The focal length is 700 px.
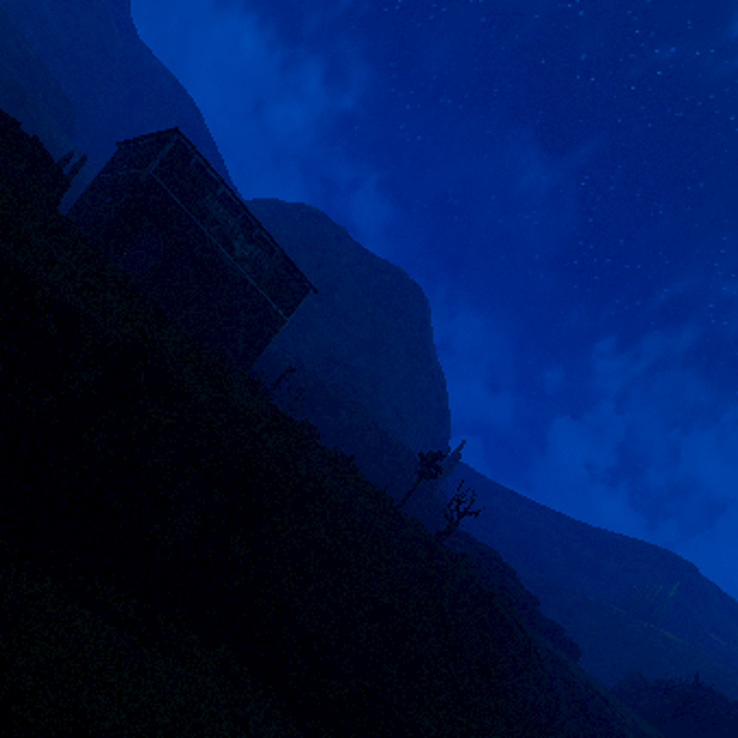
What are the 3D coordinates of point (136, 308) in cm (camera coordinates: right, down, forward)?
(-635, -166, 1860)

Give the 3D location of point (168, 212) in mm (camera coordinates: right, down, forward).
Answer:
(-9180, -6989, 31902)

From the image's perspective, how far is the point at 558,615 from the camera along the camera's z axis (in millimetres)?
74781

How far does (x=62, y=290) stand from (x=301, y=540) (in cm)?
849

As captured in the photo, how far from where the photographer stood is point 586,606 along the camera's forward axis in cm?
7649

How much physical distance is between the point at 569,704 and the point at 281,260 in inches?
1035

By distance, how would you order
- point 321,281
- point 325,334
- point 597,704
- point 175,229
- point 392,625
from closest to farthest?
point 392,625, point 175,229, point 597,704, point 325,334, point 321,281

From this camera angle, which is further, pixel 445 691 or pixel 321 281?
pixel 321 281

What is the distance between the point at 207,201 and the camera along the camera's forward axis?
1298 inches

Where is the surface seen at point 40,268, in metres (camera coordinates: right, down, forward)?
(-7.58, -2.32, 15.61)

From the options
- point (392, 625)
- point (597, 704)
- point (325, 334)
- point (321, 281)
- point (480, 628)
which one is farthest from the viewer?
point (321, 281)

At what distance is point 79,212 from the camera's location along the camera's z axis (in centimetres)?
3464

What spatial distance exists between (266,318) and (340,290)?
38183 millimetres

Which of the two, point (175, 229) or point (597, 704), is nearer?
point (175, 229)

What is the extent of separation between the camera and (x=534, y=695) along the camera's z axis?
25307 millimetres

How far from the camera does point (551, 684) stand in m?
33.9

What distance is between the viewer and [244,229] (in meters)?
34.3

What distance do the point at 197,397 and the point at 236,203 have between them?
61.3 ft

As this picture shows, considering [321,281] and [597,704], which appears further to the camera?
[321,281]

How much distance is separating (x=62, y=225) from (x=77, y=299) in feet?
21.3

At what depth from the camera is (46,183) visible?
79.6 ft

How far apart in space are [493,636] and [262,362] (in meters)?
33.8

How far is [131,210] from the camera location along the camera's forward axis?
1214 inches
